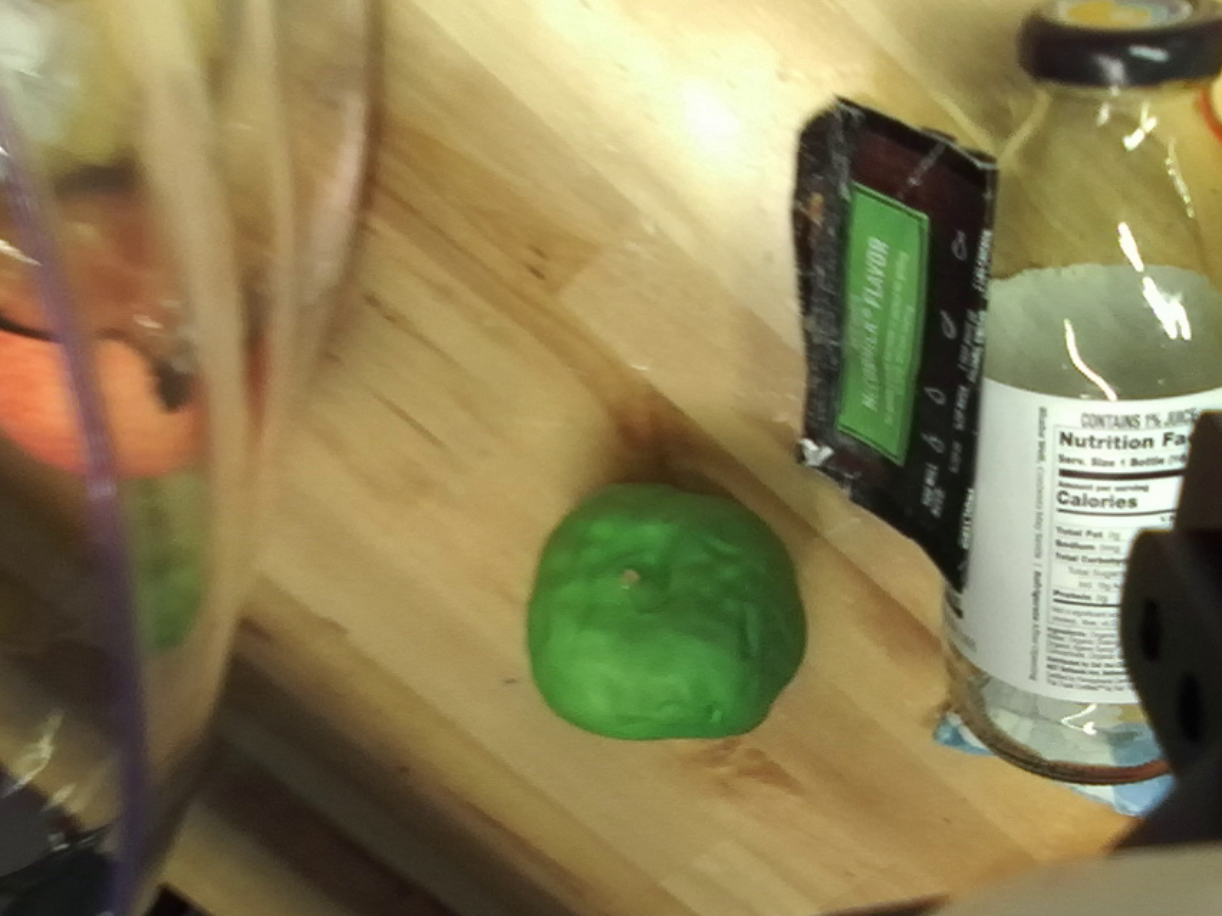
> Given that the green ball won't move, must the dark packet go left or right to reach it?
Left
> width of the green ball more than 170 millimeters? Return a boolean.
False
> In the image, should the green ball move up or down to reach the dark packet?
Up
